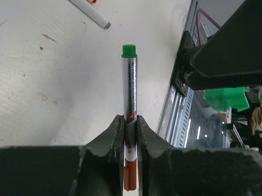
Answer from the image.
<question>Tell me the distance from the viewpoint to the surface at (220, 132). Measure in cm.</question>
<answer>63.8 cm</answer>
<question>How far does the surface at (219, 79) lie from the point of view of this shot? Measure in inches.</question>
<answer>5.7 in</answer>
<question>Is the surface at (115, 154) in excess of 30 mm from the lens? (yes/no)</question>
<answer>yes</answer>
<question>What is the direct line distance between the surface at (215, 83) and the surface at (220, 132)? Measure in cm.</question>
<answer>58.4 cm</answer>
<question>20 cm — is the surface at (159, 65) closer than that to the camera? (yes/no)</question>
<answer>no</answer>
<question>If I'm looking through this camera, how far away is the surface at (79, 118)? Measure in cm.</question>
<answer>19.6 cm</answer>
